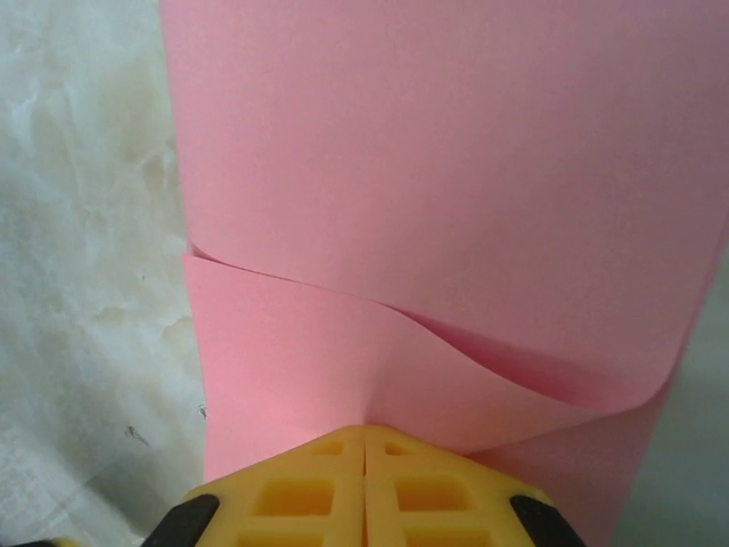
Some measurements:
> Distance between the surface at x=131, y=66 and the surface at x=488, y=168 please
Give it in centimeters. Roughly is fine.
8cm.
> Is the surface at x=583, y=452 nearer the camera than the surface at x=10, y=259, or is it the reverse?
The surface at x=583, y=452.
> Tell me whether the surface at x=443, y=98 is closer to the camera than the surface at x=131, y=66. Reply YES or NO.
YES.
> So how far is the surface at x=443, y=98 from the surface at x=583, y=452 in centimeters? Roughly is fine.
6cm.
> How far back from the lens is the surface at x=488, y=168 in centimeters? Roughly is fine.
6cm.
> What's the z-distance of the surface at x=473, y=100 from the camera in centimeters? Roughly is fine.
6cm.
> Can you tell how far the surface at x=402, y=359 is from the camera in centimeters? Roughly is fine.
8cm.
